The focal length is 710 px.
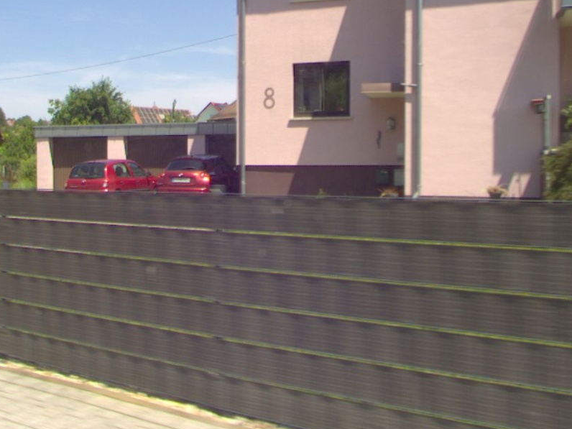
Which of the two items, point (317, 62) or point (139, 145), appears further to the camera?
point (139, 145)

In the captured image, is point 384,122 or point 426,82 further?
point 384,122

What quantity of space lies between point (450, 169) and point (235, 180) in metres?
7.94

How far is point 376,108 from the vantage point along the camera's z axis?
17204 millimetres

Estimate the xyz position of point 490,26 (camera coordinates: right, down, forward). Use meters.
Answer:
(4.20, -3.75, 14.94)

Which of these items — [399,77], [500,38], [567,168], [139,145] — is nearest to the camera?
[567,168]

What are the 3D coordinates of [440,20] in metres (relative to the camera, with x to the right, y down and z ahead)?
(3.26, -3.96, 15.17)

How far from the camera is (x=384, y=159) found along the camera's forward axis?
17.2 metres

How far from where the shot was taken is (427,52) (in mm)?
15302

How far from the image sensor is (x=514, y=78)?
1490 centimetres

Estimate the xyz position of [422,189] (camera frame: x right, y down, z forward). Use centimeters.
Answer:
(287, -54, 1541)

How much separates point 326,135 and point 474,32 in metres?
4.23

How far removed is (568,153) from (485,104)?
2.31 metres

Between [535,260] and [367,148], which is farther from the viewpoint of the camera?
[367,148]

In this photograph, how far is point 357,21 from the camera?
17167 millimetres

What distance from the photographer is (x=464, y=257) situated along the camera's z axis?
3417mm

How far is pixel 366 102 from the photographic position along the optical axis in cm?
1722

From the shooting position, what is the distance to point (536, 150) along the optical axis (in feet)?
48.8

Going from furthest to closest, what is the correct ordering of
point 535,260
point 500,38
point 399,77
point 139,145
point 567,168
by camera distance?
point 139,145 > point 399,77 > point 500,38 > point 567,168 > point 535,260

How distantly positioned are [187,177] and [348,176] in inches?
179

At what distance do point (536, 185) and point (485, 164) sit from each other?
41.3 inches

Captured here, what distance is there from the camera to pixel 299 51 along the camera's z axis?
17559 millimetres

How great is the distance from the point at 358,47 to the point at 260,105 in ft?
9.14
